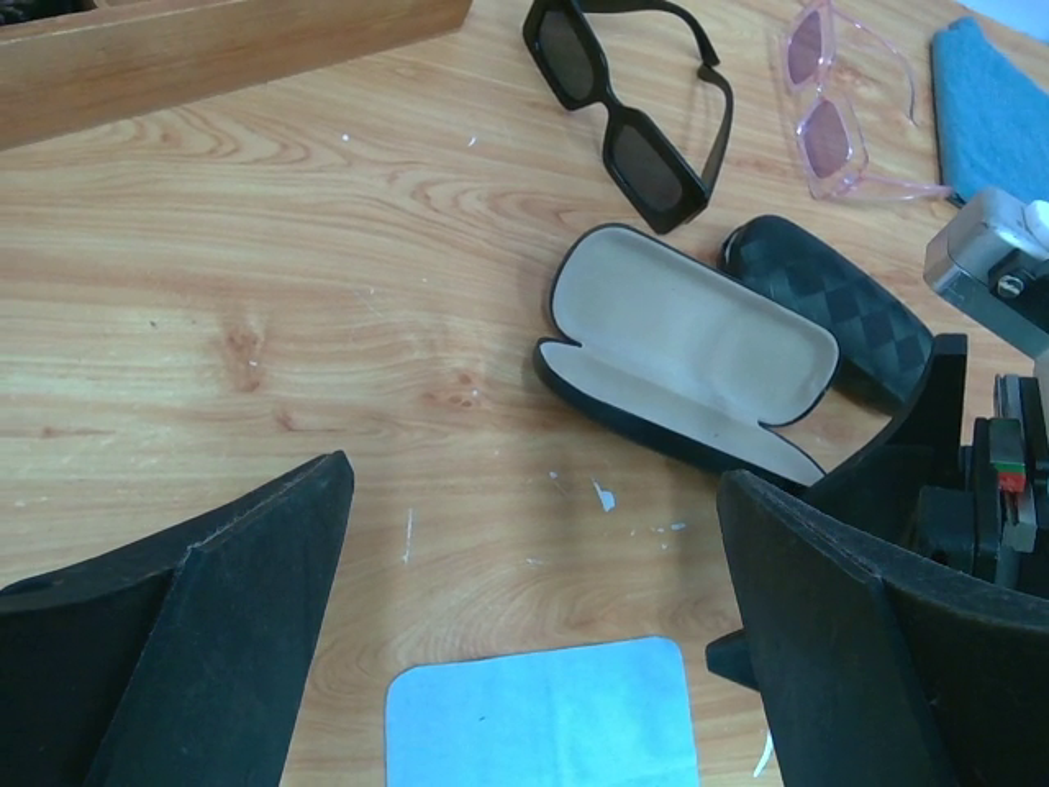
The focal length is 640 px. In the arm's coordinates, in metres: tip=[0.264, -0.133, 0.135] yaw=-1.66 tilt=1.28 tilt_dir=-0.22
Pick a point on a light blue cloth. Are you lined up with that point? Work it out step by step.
Light blue cloth: at (595, 714)
Going straight down, the gripper lands at: (407, 549)
Error right in the image ~ 0.086 m
Error up in the image ~ -0.061 m
Image right, in the arm's axes = (cos(yaw), sin(yaw)) = (cos(-1.66), sin(-1.66)) = (-0.089, -0.996)
Image up, in the arm's axes = (-sin(yaw), cos(yaw)) = (0.996, -0.089)
Move = error right * image right + error up * image up = 0.086 * (-0.089, -0.996) + (-0.061) * (0.996, -0.089) = (-0.068, -0.080) m
New position = tip + move = (0.264, -0.133) + (-0.068, -0.080) = (0.196, -0.213) m
Length of the move = sqrt((-0.068)**2 + (-0.080)**2) = 0.105 m
Lined up (within 0.02 m)? 0.105 >= 0.02, so no
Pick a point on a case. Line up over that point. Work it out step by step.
Case: at (676, 356)
Going straight down, the gripper lands at: (407, 549)
Error right in the image ~ 0.124 m
Error up in the image ~ 0.105 m
Image right, in the arm's axes = (cos(yaw), sin(yaw)) = (cos(-1.66), sin(-1.66)) = (-0.089, -0.996)
Image up, in the arm's axes = (-sin(yaw), cos(yaw)) = (0.996, -0.089)
Move = error right * image right + error up * image up = 0.124 * (-0.089, -0.996) + 0.105 * (0.996, -0.089) = (0.094, -0.133) m
New position = tip + move = (0.264, -0.133) + (0.094, -0.133) = (0.358, -0.266) m
Length of the move = sqrt(0.094**2 + (-0.133)**2) = 0.163 m
Lined up to begin with (within 0.02 m)? 0.163 >= 0.02, so no
